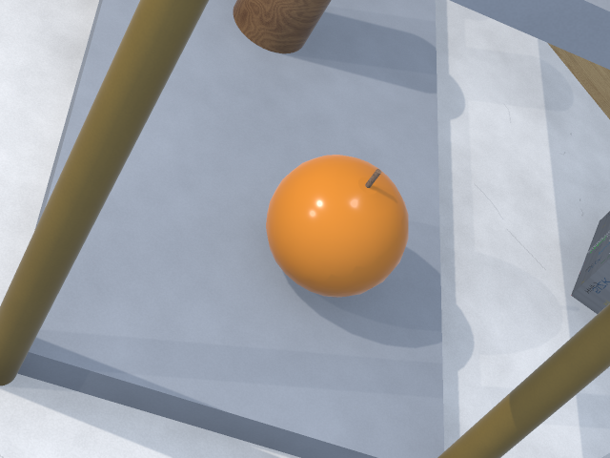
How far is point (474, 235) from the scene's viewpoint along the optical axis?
2.091 ft

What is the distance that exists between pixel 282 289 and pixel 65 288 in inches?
3.96

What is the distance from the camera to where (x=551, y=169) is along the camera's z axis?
70.3 cm

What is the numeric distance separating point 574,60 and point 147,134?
2180 millimetres

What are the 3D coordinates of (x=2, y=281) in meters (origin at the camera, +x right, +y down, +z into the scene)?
(-0.125, 0.022, 0.491)

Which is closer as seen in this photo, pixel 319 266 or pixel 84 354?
pixel 84 354

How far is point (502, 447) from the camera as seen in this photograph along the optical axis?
47.2cm

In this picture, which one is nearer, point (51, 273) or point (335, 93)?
point (51, 273)

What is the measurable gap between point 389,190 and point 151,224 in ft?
0.345

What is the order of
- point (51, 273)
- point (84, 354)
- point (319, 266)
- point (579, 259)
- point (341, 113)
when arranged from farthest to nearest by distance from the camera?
point (579, 259), point (341, 113), point (319, 266), point (84, 354), point (51, 273)

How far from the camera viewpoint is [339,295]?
1.705 ft

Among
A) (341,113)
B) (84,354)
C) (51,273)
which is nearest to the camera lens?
(51,273)

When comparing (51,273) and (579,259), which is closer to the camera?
(51,273)

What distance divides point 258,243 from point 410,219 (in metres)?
0.092

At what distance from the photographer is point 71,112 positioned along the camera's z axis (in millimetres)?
545

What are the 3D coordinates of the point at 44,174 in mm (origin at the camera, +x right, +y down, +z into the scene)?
(-117, -25, 534)

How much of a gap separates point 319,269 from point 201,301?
2.06 inches

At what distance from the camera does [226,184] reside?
0.556 m

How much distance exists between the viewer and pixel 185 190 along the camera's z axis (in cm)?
54.2

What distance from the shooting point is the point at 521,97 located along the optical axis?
2.409 ft

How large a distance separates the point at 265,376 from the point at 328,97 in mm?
185

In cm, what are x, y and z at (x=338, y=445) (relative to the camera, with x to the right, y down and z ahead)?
(1.4, 9.0, 49.4)

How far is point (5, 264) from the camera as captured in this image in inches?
19.54
